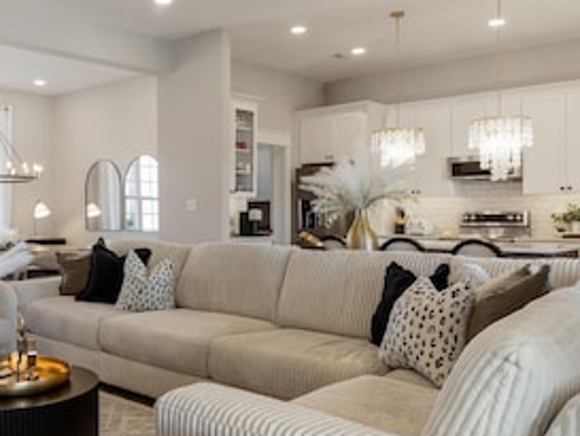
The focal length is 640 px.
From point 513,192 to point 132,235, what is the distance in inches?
183

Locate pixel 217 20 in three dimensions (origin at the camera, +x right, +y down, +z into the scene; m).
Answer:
(-0.70, -1.87, 5.91)

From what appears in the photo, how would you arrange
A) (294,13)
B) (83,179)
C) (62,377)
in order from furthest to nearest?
(83,179) → (294,13) → (62,377)

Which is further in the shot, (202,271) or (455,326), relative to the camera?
(202,271)

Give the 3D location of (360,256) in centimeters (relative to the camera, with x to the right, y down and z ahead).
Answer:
(37, 21, 377)

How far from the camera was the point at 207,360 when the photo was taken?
344 centimetres

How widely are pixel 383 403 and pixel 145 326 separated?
180 cm

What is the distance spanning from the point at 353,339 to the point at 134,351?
4.19ft

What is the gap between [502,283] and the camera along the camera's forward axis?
292 centimetres

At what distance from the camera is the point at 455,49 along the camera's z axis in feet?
25.0

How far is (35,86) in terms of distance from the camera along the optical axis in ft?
27.3

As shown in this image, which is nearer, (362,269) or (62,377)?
(62,377)

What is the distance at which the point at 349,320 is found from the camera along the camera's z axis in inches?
142

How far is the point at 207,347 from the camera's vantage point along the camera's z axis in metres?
3.45

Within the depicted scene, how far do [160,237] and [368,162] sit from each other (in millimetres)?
3062

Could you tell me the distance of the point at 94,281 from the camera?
14.5 ft

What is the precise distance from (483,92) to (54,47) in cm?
490

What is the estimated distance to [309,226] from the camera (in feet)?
27.8

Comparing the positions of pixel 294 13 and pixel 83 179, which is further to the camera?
pixel 83 179

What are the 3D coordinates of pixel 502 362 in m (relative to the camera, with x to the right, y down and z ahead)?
(0.46, 0.32, 1.55)

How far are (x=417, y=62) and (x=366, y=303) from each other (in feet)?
17.3

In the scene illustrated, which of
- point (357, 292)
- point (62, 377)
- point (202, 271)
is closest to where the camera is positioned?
point (62, 377)

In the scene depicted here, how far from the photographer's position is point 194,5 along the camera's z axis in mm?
5434
